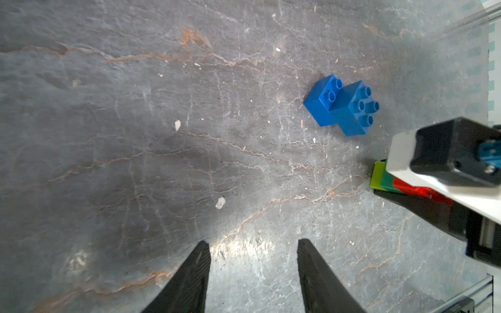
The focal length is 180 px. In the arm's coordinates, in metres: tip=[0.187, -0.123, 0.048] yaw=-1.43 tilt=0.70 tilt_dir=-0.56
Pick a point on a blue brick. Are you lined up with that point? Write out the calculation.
Blue brick: at (322, 96)
Going straight down, the gripper lands at: (225, 227)
Error right in the image ≈ 0.082 m
Error up in the image ≈ 0.100 m
Image right, in the arm's axes = (cos(yaw), sin(yaw)) = (cos(-1.43), sin(-1.43)) = (0.140, -0.990)
Image up, in the arm's axes = (-sin(yaw), cos(yaw)) = (0.990, 0.140)
Move = error right × image right + error up × image up = 0.082 × (0.140, -0.990) + 0.100 × (0.990, 0.140) = (0.110, -0.067) m
Goal = tip + move = (0.187, -0.123) + (0.110, -0.067) = (0.297, -0.190) m
Length of the move = √(0.110² + (-0.067)²) = 0.129 m
Lined up (within 0.02 m)? 0.129 ≥ 0.02, so no
